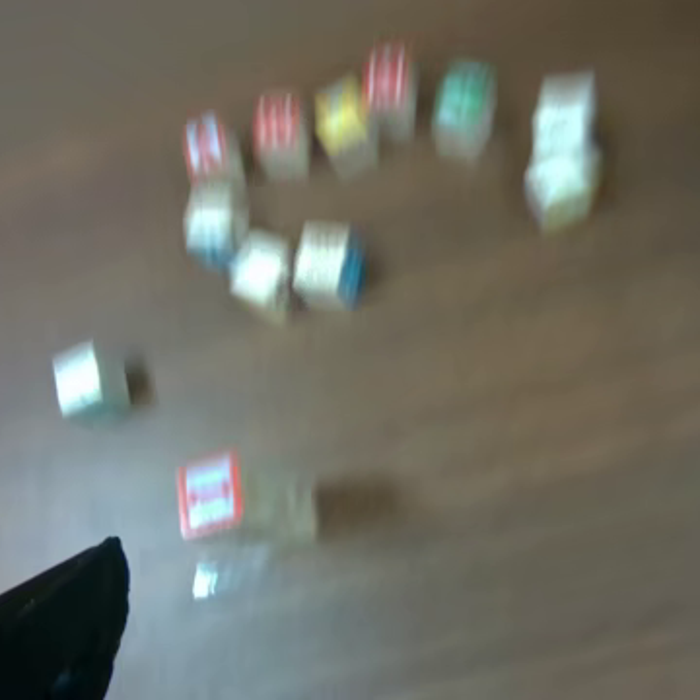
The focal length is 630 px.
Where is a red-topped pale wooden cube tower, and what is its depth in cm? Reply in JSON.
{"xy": [389, 76], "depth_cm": 42.3}
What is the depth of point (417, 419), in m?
0.365
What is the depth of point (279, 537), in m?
0.327
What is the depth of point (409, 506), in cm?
34.9
